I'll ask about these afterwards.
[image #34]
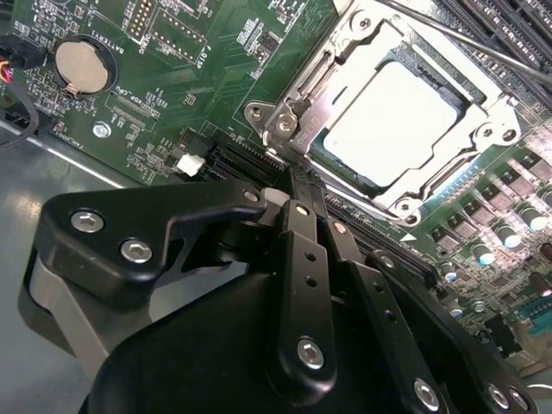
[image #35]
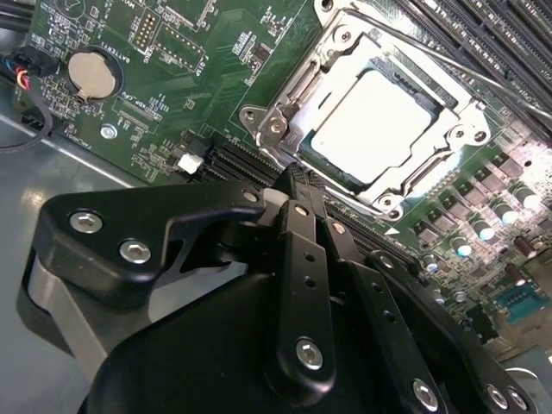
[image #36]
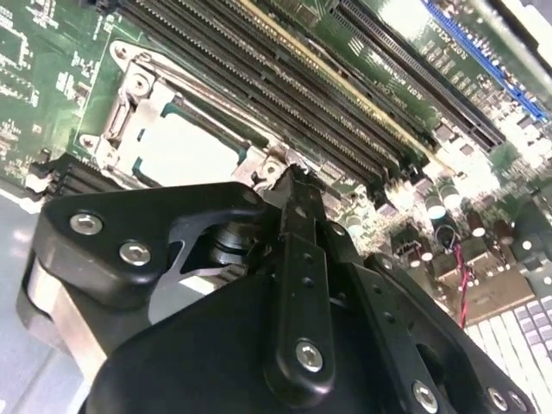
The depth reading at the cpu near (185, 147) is 16 cm.
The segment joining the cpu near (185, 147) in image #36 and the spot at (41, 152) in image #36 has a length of 9 cm.
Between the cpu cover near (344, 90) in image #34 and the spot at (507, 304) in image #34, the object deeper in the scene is the spot at (507, 304) in image #34.
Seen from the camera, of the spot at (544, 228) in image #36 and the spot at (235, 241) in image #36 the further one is the spot at (544, 228) in image #36.
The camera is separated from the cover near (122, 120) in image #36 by 16 cm.
